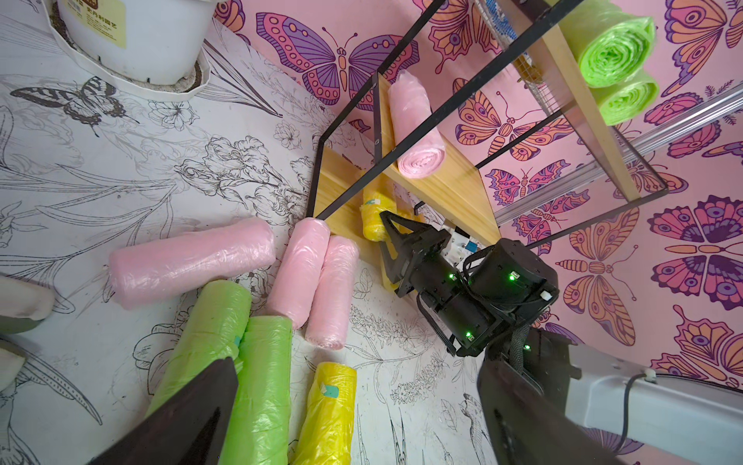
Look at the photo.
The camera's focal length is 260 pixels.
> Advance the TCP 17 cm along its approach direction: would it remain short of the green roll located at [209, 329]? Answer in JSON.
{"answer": false}
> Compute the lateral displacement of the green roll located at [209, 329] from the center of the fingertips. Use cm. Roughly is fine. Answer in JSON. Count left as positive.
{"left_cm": 13}
